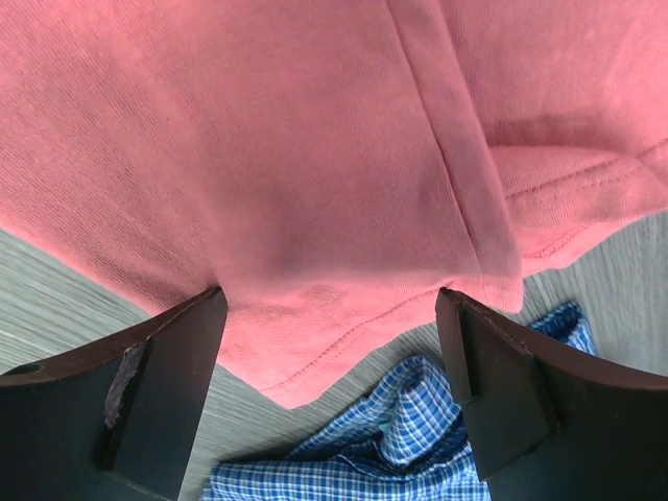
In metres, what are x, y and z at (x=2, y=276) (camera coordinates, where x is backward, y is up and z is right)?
(-0.125, -0.008, -0.103)

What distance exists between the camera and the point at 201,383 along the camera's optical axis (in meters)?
0.129

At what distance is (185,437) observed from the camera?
11.5 cm

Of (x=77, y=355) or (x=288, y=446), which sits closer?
(x=77, y=355)

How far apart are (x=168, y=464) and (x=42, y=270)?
0.073m

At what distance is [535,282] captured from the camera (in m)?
0.190

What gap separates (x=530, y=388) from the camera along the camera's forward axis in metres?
0.081

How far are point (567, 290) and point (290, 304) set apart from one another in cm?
14.2

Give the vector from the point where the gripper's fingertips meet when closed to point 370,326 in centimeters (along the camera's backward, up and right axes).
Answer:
(-2.1, -1.4, 1.7)

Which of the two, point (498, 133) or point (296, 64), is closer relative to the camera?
point (296, 64)

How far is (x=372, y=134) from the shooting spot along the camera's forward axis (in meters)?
0.114

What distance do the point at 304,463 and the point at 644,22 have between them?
242 mm

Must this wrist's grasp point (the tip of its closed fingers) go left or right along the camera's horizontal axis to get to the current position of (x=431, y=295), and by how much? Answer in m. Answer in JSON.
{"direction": "right", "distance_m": 0.041}

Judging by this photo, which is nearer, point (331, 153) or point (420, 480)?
point (331, 153)

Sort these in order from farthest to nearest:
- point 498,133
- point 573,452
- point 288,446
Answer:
point 288,446 > point 498,133 > point 573,452

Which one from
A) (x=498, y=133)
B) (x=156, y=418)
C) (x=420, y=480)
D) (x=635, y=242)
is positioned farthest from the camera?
(x=420, y=480)

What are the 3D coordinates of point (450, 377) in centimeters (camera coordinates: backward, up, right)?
(-13.7, -4.3, 3.8)

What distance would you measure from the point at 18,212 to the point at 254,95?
0.069 metres

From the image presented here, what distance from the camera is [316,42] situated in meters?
0.098

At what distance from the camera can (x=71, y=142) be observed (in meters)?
0.101

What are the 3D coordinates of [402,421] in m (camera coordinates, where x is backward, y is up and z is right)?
(-0.191, -0.080, 0.031)

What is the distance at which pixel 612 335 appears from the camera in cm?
24.7

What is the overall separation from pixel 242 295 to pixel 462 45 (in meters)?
0.102

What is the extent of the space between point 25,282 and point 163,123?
7.3 centimetres

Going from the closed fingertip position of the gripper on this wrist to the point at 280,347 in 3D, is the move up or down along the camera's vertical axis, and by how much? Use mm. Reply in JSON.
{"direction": "down", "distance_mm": 21}

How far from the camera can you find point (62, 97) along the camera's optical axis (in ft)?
0.311

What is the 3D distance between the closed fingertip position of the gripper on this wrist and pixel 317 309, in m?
0.007
